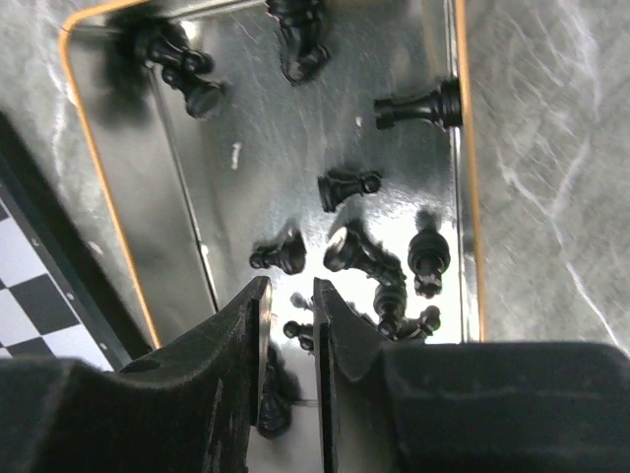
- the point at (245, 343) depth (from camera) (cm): 10.2
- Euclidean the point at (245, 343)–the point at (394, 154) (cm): 9.7
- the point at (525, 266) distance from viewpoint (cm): 17.3
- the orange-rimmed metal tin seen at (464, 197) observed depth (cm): 16.4
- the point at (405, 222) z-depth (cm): 17.4
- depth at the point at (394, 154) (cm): 16.5
